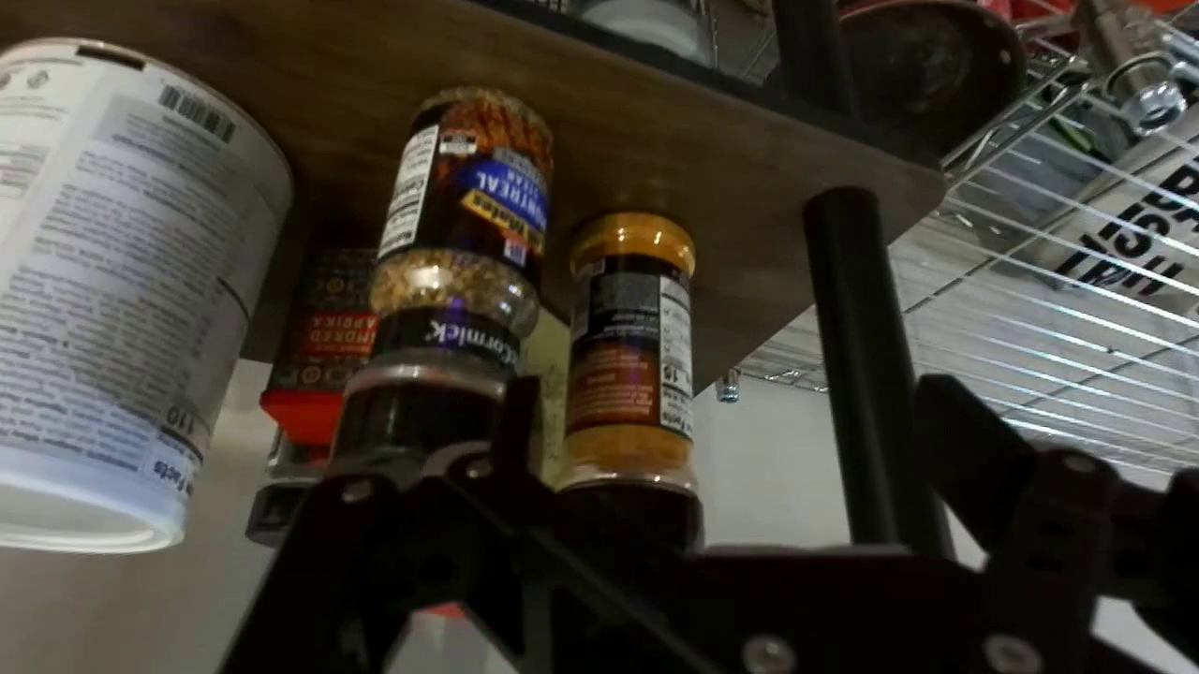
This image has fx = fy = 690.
Q1. What width must the gripper clear to close on the orange-brown label at <627, 355>? Round it.
A1. About 5 cm across.

Q2. The black post at <858, 346> to the orange-brown label at <627, 355>, how far? Round it.
A2. Roughly 8 cm in a straight line.

Q3. What's the z-distance of the black post at <858, 346> from the camera? Round it.
A3. 24 cm or so.

